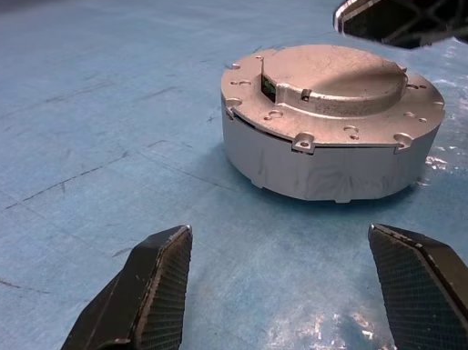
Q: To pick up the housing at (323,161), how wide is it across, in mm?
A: 86 mm.
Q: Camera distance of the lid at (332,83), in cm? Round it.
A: 14 cm.
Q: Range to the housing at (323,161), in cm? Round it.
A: 13 cm.
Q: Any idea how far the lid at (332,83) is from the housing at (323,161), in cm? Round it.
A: 4 cm.
